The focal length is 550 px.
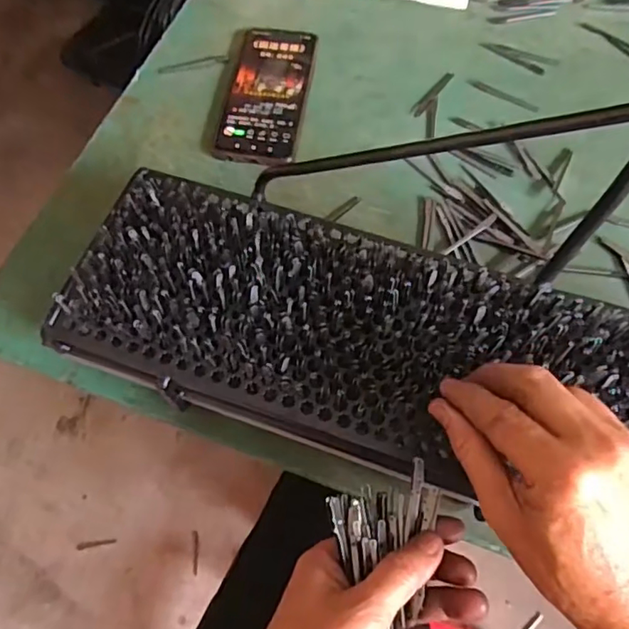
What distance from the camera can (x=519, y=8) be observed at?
1.877ft

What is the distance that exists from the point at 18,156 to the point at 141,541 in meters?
0.91

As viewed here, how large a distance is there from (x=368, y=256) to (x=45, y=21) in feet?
5.02

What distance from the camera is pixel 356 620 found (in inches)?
9.80

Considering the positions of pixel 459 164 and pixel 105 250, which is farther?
pixel 459 164

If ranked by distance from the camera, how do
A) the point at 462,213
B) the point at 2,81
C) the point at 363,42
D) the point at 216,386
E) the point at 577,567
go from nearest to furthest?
the point at 577,567, the point at 216,386, the point at 462,213, the point at 363,42, the point at 2,81

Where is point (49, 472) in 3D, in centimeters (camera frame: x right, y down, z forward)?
(-47.2, 28.1, 98.0)

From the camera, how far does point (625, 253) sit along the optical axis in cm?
44.4

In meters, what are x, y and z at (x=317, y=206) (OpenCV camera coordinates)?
(0.003, -0.092, 0.470)

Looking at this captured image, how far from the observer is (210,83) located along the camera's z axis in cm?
53.4

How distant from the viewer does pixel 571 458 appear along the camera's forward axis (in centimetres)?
22.1

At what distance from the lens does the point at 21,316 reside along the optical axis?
0.43 m

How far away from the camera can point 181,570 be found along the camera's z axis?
3.021 ft

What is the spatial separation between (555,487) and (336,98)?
415 mm

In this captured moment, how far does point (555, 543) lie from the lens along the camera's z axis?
226 millimetres

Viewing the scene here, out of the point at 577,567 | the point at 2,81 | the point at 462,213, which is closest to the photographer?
the point at 577,567

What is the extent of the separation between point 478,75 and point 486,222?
17.6 centimetres

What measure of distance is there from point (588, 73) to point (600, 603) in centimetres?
49.9

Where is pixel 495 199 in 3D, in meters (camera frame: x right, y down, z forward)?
(0.153, -0.097, 0.465)

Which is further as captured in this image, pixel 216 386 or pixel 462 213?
pixel 462 213

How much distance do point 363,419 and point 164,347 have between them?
0.434 ft

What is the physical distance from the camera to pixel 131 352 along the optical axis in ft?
1.14

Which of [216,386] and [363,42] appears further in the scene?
[363,42]
